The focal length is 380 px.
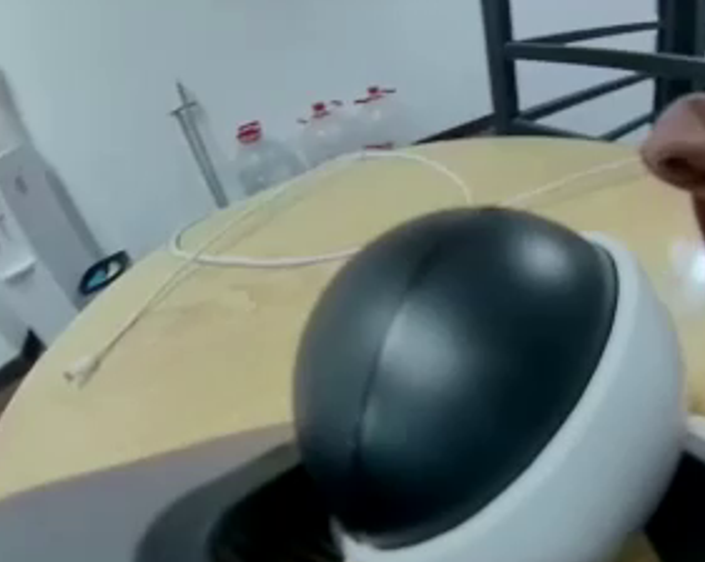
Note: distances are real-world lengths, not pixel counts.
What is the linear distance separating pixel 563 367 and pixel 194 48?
1840mm

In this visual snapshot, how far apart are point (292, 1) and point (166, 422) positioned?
1828 mm

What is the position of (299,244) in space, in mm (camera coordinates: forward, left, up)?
(294, 40, 27)

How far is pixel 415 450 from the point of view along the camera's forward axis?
0.068 metres

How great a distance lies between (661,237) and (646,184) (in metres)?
0.073

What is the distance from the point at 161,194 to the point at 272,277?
1.663 meters

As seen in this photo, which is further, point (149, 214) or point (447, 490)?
point (149, 214)

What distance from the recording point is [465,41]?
182.6cm

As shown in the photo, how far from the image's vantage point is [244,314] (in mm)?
245

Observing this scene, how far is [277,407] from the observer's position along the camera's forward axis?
7.13 inches

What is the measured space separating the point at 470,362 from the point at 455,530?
3.4 centimetres

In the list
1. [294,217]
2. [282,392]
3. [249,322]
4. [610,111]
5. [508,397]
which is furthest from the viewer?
[610,111]

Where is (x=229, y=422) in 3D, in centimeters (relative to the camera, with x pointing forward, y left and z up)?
(18.4, 6.0, -6.6)

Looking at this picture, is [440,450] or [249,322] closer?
[440,450]

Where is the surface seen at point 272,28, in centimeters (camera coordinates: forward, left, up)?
(151.9, 41.5, 107.0)

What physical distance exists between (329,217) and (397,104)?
1.776m

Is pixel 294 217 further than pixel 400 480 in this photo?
Yes

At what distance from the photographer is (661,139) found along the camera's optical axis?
0.308 feet

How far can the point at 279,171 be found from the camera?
1729 mm

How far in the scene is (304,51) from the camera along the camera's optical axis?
5.279ft

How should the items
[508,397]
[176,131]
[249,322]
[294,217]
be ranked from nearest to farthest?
[508,397] < [249,322] < [294,217] < [176,131]

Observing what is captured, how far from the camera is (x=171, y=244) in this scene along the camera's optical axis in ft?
1.168

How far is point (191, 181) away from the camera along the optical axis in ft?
5.612
